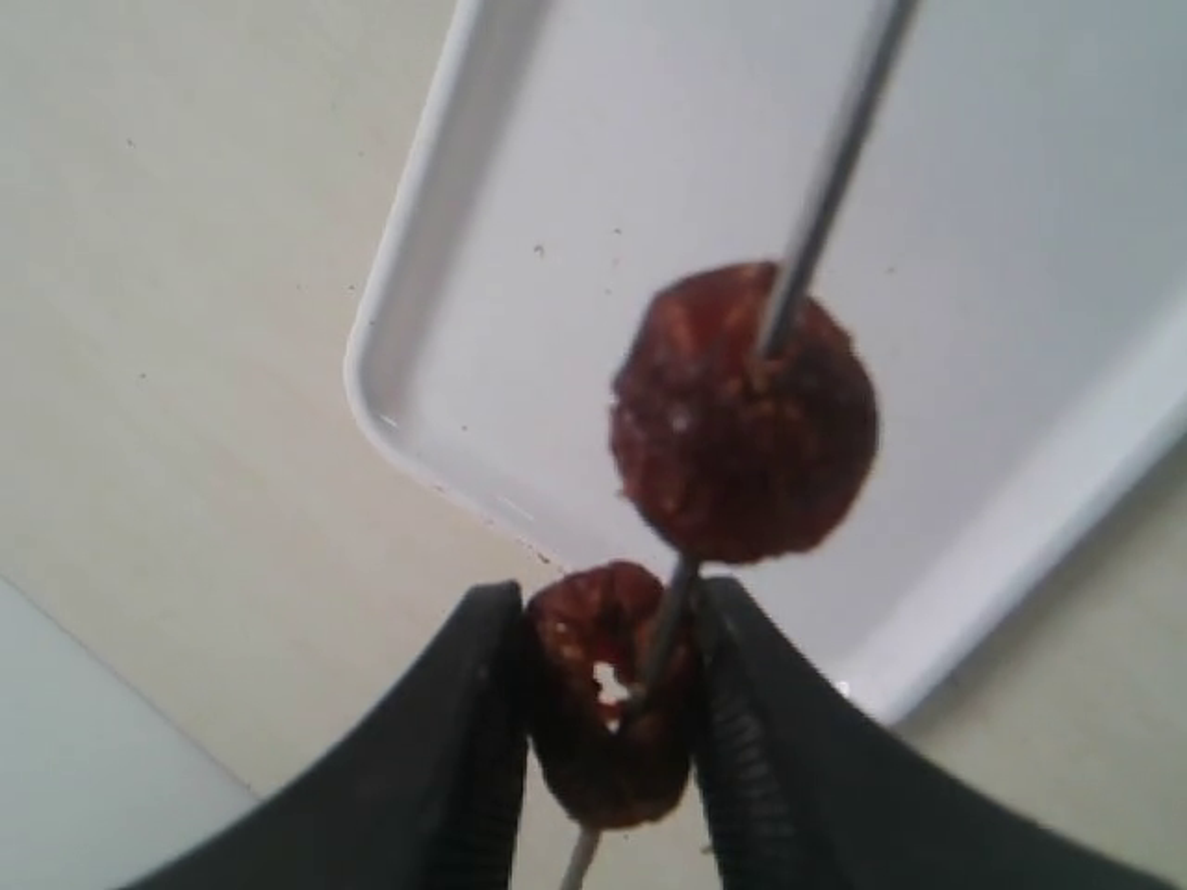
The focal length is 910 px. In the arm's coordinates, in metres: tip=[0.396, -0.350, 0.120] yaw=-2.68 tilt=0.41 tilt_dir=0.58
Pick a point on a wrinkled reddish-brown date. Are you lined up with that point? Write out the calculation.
Wrinkled reddish-brown date: pixel (744, 453)
Spot straight below the gripper: (603, 646)
Offset right in the picture ≈ 0.020 m
Offset up in the picture ≈ 0.039 m
Picture right, in the arm's axes = (cos(yaw), sin(yaw)) = (cos(-2.68), sin(-2.68)) = (-0.895, -0.445)
Picture up, in the arm's axes = (-sin(yaw), cos(yaw)) = (0.445, -0.895)
Move = offset right × picture right + offset up × picture up = 0.020 × (-0.895, -0.445) + 0.039 × (0.445, -0.895) = (-0.001, -0.044) m
Goal = tip + move = (0.396, -0.350) + (-0.001, -0.044) = (0.395, -0.394) m
Length of the move = √((-0.001)² + (-0.044)²) = 0.044 m
Lined up (within 0.02 m)? 0.044 ≥ 0.02, so no
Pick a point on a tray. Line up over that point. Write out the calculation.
Tray: pixel (612, 147)
Spot straight below the gripper: (603, 646)
Offset right in the picture ≈ -0.053 m
Offset up in the picture ≈ 0.044 m
Picture right, in the arm's axes = (cos(yaw), sin(yaw)) = (cos(-2.68), sin(-2.68)) = (-0.895, -0.445)
Picture up, in the arm's axes = (-sin(yaw), cos(yaw)) = (0.445, -0.895)
Move = offset right × picture right + offset up × picture up = -0.053 × (-0.895, -0.445) + 0.044 × (0.445, -0.895) = (0.067, -0.016) m
Goal = tip + move = (0.396, -0.350) + (0.067, -0.016) = (0.463, -0.366) m
Length of the move = √(0.067² + (-0.016)²) = 0.069 m
Lined up before the move (within 0.02 m)? 0.069 ≥ 0.02, so no
